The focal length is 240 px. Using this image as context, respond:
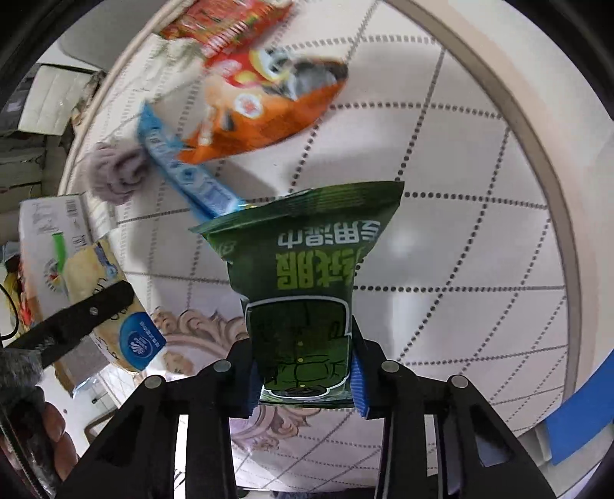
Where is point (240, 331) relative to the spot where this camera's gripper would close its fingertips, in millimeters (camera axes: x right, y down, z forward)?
(-51, 18, 44)

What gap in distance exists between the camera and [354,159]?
4.87 inches

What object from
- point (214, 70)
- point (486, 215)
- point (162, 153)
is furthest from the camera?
point (162, 153)

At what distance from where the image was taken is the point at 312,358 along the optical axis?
0.084m

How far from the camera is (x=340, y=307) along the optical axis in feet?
0.260

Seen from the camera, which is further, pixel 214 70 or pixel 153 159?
pixel 153 159

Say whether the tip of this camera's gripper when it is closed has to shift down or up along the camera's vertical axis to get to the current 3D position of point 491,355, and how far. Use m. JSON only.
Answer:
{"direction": "down", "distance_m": 0.033}

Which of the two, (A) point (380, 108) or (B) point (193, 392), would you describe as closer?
(B) point (193, 392)

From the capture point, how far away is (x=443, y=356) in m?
0.134

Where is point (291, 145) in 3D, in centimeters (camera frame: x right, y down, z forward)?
(-0.9, -6.9, 13.1)

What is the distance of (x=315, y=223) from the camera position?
0.073 meters

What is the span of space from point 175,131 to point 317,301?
0.582 ft

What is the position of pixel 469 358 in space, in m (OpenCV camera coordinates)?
(0.117, 0.070, 0.129)

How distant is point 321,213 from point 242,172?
9.4cm

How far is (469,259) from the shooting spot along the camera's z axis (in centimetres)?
11.7

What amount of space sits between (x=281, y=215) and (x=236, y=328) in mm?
130

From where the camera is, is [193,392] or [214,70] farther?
[214,70]

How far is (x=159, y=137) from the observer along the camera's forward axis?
5.50 inches

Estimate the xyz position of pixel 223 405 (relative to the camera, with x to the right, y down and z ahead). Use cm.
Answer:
(-2.5, 4.5, 6.1)

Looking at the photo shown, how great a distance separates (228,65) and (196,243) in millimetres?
126

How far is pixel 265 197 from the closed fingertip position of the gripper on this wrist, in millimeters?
81

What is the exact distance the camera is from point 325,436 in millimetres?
181

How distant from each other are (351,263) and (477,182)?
0.101m

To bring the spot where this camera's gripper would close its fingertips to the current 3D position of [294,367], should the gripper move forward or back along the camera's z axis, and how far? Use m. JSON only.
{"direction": "back", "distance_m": 0.044}

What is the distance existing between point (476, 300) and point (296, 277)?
122mm

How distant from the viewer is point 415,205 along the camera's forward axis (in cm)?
12.0

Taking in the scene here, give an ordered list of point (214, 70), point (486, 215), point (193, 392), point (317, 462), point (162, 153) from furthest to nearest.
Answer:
point (317, 462), point (162, 153), point (486, 215), point (214, 70), point (193, 392)
